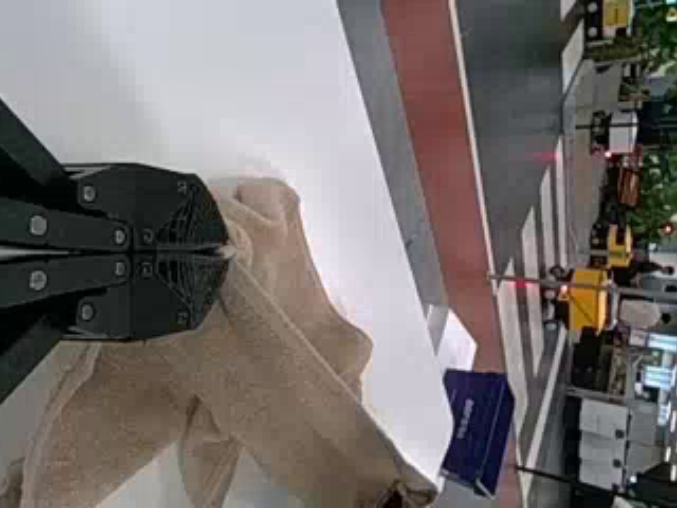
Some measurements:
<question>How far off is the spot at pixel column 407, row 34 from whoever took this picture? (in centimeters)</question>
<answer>Around 225.5 cm.</answer>
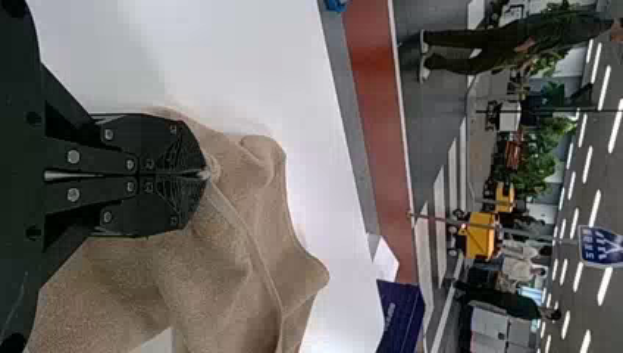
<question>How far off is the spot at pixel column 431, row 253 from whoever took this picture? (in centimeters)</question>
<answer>Around 477.9 cm.</answer>
